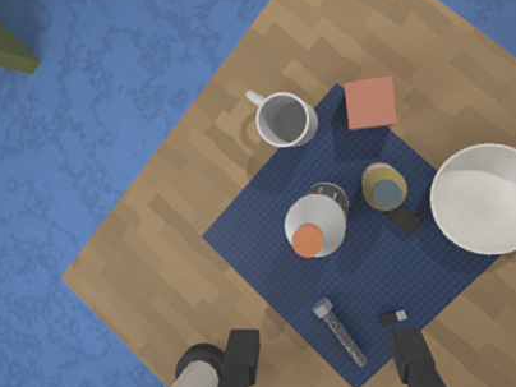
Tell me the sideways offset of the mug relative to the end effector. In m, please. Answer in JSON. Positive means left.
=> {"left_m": 0.029}
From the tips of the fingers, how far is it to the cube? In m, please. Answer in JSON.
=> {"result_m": 0.335}
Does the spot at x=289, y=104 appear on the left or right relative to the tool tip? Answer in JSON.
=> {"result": "left"}
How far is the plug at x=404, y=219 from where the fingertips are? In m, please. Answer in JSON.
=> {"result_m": 0.361}
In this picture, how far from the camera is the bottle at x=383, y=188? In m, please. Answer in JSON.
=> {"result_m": 0.349}
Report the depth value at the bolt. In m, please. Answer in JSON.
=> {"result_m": 0.478}
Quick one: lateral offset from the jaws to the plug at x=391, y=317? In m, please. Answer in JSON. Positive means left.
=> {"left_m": -0.124}
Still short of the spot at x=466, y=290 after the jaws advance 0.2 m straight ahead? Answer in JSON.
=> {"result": true}
